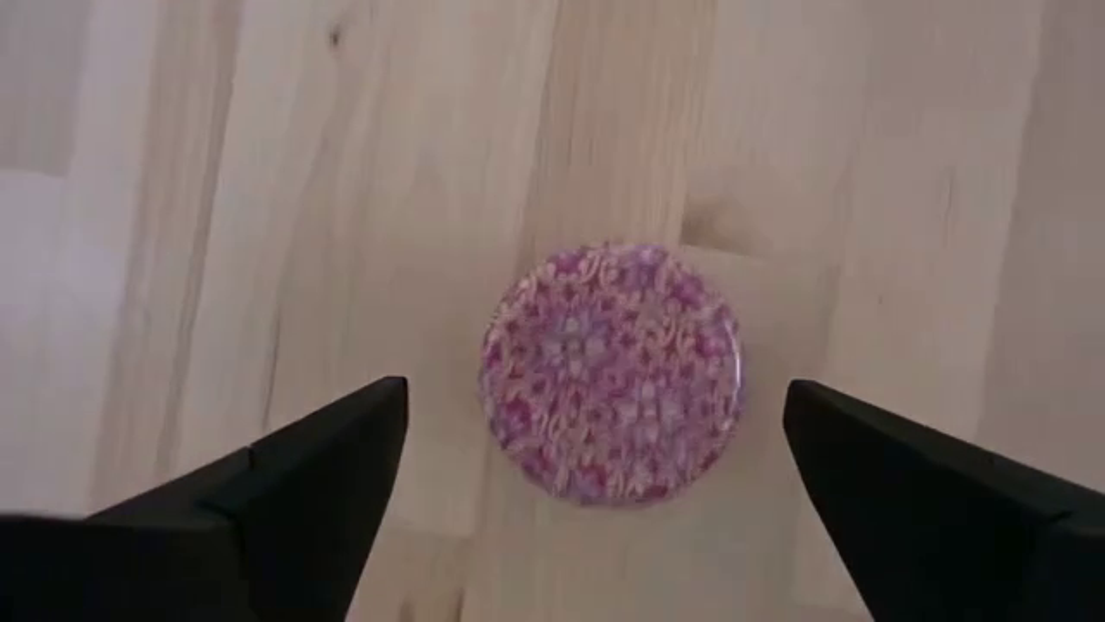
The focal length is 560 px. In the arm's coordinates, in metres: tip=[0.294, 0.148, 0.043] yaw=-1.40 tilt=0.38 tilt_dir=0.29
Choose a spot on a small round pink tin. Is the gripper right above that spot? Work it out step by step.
Small round pink tin: pixel (615, 374)
Going straight down, the gripper lands at: (600, 395)
Error right in the image ≈ 0.003 m
Error up in the image ≈ 0.006 m
Image right, in the arm's axes = (cos(yaw), sin(yaw)) = (cos(-1.40), sin(-1.40)) = (0.170, -0.985)
Image up, in the arm's axes = (-sin(yaw), cos(yaw)) = (0.985, 0.170)
Move = error right × image right + error up × image up = 0.003 × (0.170, -0.985) + 0.006 × (0.985, 0.170) = (0.006, -0.002) m
Target = tip + move = (0.294, 0.148) + (0.006, -0.002) = (0.300, 0.146) m
Length of the move = √(0.006² + (-0.002)²) = 0.006 m
Lined up (within 0.02 m)? 0.006 < 0.02, so yes
